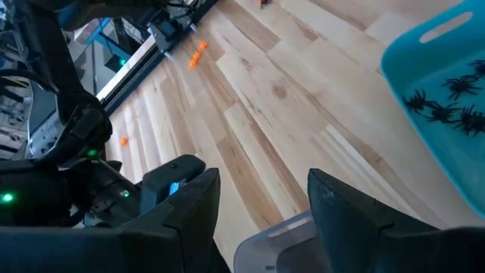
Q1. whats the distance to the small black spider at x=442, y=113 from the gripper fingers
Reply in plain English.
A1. Distance from the fingertips to the small black spider at x=442, y=113: 28.1 cm.

